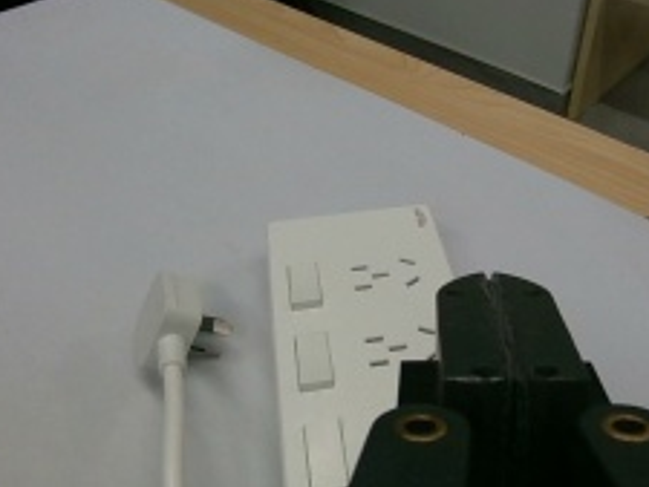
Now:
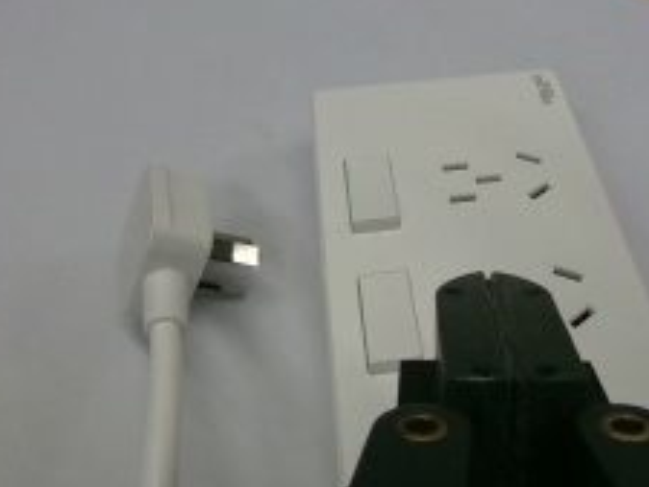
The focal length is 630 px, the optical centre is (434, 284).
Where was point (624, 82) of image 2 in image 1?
[483, 210]
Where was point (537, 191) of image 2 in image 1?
[411, 282]
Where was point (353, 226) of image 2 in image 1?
[292, 306]
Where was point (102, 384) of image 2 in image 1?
[123, 415]
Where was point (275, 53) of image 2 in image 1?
[241, 196]
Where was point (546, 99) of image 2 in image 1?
[421, 224]
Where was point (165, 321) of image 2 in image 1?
[173, 364]
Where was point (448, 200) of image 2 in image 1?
[354, 288]
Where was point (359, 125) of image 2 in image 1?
[297, 243]
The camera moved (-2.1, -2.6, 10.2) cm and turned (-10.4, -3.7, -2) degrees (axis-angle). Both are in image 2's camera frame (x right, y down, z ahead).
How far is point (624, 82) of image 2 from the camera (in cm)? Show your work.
In image 1: (483, 210)
Lens distortion: small
With the camera's turn undone = (483, 210) rotated by (10.4, 3.7, 2) degrees = (532, 92)
Parallax in x = 532 - 624 = -92 px
Pixels from centre = 532 - 434 = 98 px
Depth = (focal length · move right - pixels from centre · move ahead) / parallax = (630 · (-2.1) - 98 · 10.2) / (-92) = (-1323 - 999.6) / (-92) = -2322.6 / (-92) = 25.2 cm
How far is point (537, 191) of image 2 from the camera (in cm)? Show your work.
In image 1: (411, 282)
Lens distortion: small
With the camera's turn undone = (411, 282) rotated by (10.4, 3.7, 2) degrees = (454, 166)
Parallax in x = 454 - 537 = -83 px
Pixels from centre = 454 - 434 = 20 px
Depth = (focal length · move right - pixels from centre · move ahead) / parallax = (630 · (-2.1) - 20 · 10.2) / (-83) = (-1323 - 204) / (-83) = -1527 / (-83) = 18.4 cm
